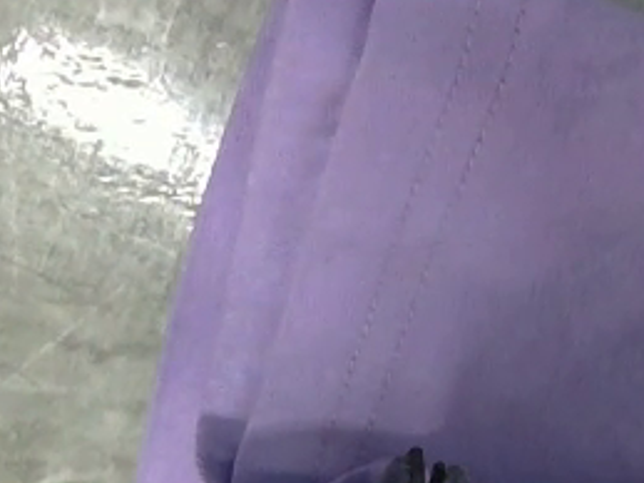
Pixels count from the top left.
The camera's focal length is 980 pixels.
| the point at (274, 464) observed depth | 0.174 m |
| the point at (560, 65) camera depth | 0.149 m |
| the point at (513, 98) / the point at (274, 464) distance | 0.076 m |
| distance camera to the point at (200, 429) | 0.175 m |
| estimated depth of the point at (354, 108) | 0.155 m |
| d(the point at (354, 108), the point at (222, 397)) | 0.056 m |
